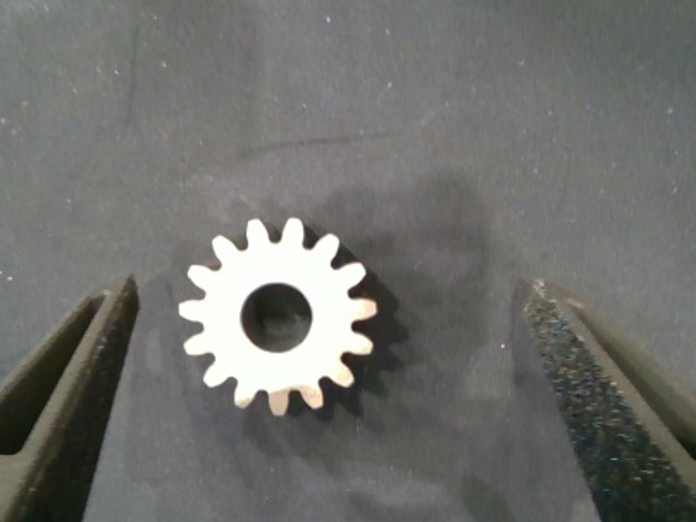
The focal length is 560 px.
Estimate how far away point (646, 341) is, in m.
0.140
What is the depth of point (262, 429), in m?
0.148
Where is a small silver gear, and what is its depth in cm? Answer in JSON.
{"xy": [276, 372], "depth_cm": 12.0}
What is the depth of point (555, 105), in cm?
13.3
